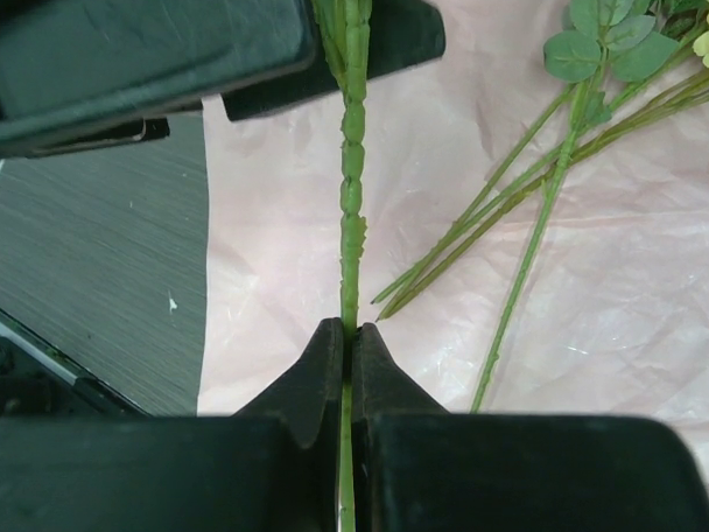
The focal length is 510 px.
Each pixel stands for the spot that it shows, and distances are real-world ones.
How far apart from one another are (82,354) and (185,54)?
50.6 cm

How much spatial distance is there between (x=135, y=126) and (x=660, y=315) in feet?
1.069

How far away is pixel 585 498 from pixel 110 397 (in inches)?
20.78

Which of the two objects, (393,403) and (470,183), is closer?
(393,403)

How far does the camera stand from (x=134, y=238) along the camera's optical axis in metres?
0.507

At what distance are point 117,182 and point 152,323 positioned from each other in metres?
0.161

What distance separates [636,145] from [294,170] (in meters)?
0.255

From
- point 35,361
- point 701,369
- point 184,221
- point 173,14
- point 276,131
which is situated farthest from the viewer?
point 35,361

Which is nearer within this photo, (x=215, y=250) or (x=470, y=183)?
(x=470, y=183)

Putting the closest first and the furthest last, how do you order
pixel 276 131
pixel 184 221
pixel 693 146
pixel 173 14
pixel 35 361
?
1. pixel 173 14
2. pixel 693 146
3. pixel 276 131
4. pixel 184 221
5. pixel 35 361

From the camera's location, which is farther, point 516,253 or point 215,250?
point 215,250

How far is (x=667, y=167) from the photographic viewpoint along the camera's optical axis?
1.100 ft

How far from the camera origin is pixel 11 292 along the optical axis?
561 mm

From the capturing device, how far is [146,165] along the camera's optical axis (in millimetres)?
518

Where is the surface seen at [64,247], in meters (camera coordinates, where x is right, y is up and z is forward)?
(-0.312, 0.019, 0.542)

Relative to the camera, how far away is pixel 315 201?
41.8 centimetres

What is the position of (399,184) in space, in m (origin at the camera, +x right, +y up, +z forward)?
(0.035, 0.064, 0.398)

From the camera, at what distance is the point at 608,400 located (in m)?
0.326

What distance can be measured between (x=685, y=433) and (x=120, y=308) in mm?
479

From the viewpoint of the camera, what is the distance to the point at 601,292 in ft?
1.113

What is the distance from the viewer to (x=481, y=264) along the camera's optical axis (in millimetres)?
373

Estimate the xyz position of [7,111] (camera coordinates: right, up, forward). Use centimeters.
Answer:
(-6.9, 3.1, 10.0)

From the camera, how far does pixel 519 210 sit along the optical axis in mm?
367
